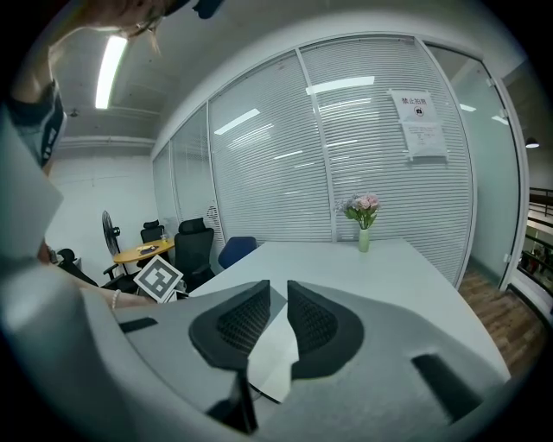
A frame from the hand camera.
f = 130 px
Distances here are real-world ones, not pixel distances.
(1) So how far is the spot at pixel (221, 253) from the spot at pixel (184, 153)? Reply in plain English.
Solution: Looks like 147.1 centimetres.
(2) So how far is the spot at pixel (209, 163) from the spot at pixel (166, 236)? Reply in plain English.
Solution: Looks like 123.0 centimetres.
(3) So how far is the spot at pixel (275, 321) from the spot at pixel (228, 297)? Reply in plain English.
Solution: Looks like 33.4 centimetres.
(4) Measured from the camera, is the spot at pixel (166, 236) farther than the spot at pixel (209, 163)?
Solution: yes
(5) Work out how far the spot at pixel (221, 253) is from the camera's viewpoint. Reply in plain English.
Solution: Its depth is about 108.6 centimetres.
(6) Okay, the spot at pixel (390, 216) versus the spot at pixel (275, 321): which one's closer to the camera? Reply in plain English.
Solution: The nearer one is the spot at pixel (275, 321).
